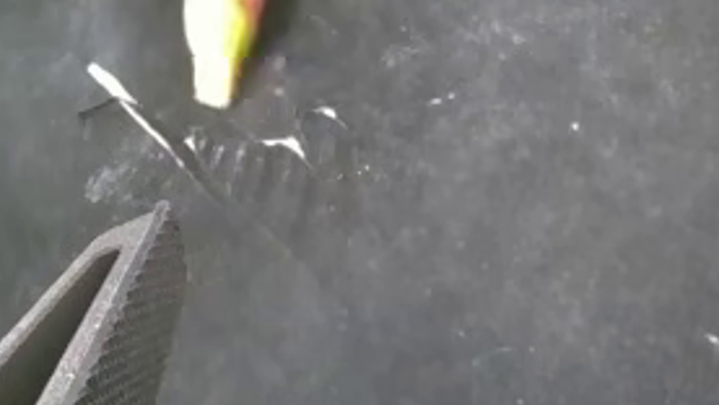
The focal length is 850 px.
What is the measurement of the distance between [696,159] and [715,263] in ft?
0.12

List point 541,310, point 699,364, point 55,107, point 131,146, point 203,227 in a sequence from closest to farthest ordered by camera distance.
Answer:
point 699,364 → point 541,310 → point 203,227 → point 131,146 → point 55,107

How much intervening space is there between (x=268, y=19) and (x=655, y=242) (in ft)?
0.62

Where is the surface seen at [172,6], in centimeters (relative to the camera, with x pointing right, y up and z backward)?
(-8.2, 8.6, -39.3)

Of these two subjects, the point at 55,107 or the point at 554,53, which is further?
the point at 55,107

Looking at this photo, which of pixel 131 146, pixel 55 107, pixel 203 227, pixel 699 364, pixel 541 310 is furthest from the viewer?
pixel 55 107

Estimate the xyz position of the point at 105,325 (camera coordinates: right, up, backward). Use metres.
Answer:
(-0.031, -0.015, -0.105)

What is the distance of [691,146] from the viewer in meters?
0.27

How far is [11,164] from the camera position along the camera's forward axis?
0.39m

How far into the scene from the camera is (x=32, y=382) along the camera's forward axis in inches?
3.96

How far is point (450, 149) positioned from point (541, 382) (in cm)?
9.3

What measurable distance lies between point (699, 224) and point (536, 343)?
64 millimetres

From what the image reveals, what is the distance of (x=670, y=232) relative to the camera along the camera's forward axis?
26.4cm

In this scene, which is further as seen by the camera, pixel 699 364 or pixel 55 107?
pixel 55 107

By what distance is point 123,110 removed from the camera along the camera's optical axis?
1.233 ft

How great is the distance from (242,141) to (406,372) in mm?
122

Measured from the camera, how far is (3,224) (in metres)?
0.37

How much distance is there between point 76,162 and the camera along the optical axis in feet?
1.22

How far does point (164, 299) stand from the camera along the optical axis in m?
0.12

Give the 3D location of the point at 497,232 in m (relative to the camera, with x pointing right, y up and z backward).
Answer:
(0.047, -0.010, -0.286)

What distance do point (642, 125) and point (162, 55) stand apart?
209 millimetres

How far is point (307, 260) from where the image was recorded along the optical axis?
30.9 cm
